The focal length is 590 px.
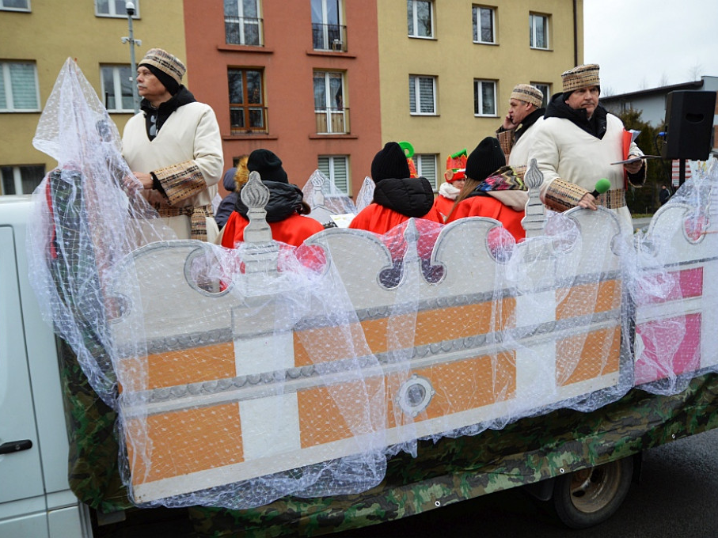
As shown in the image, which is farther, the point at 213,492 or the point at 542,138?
the point at 542,138

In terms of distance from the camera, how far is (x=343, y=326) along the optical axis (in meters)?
2.20

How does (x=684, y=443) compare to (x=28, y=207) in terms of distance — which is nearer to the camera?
(x=28, y=207)

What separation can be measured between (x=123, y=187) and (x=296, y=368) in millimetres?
1005

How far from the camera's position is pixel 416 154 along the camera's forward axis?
19122 millimetres

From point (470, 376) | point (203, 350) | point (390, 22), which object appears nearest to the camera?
point (203, 350)

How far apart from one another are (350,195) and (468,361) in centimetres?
1610

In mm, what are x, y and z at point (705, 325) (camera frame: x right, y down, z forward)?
(1805, 295, 3040)

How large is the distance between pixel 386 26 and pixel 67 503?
1827cm

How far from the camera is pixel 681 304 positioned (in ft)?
9.70

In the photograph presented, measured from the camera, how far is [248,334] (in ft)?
6.87

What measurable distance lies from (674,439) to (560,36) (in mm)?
21346

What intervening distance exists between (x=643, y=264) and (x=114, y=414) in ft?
7.97

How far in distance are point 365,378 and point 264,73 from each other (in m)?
15.9

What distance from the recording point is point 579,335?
272 centimetres

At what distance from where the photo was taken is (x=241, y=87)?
16738 mm

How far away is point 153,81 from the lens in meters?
3.04

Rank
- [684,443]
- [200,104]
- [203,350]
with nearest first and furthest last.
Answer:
[203,350] → [200,104] → [684,443]

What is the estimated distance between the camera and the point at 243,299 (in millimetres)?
2077

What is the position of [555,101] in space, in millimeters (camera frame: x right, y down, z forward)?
(1264, -1078, 3771)

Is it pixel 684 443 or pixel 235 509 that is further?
pixel 684 443

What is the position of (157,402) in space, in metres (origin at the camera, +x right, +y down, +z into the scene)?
(-0.68, 0.45, 1.98)

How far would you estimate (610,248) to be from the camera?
110 inches
